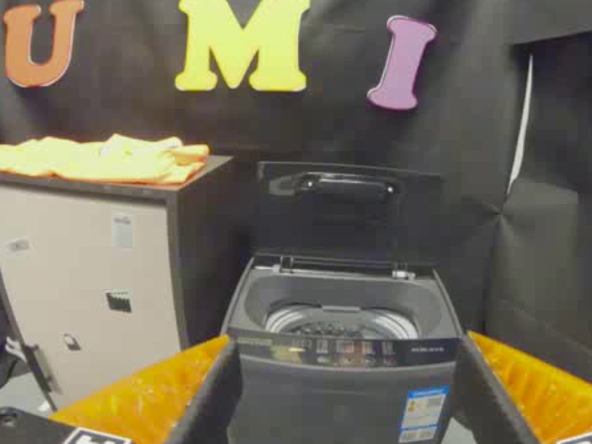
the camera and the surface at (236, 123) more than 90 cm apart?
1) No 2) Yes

2) Yes

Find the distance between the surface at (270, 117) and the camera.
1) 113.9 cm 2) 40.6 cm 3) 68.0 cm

1) 113.9 cm

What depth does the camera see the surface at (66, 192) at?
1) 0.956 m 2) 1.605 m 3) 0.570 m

3) 0.570 m

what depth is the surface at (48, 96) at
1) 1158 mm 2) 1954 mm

1) 1158 mm

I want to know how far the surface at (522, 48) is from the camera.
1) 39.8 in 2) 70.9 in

1) 39.8 in

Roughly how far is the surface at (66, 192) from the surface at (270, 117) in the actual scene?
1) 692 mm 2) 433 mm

1) 692 mm

